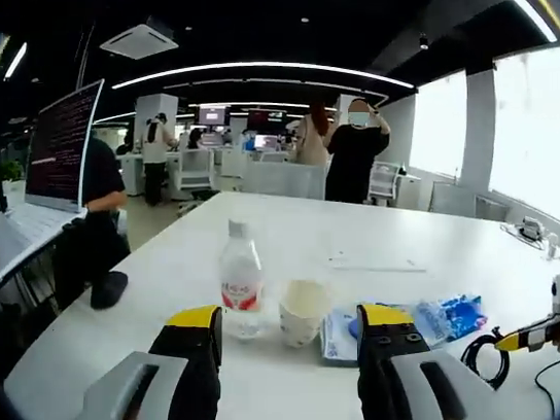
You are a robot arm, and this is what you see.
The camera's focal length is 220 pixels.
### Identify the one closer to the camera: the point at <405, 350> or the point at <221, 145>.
point at <405, 350>

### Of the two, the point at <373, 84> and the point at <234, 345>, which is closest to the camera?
point at <234, 345>

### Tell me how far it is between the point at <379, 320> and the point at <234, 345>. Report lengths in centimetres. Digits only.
24.8

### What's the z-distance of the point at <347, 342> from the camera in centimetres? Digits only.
26.0

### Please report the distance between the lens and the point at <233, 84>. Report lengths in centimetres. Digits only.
462.9

